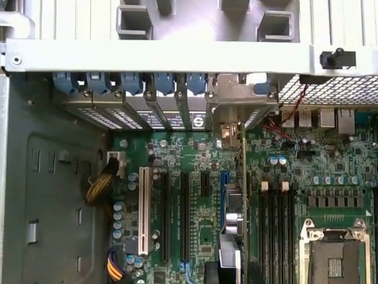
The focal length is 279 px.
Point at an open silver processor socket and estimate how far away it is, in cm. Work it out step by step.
Location: (335, 262)
Endpoints: (299, 263), (370, 263)
Size in pixels = 370 - 299 = 71 px
Physical size ≈ 7.6 cm
Distance = focal length · physical size / size in pixels = 279 · 7.6 / 71 = 29.9 cm
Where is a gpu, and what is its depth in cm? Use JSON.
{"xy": [231, 251], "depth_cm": 12.8}
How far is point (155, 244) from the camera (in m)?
0.283
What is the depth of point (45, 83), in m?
0.174
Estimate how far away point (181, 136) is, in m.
0.294
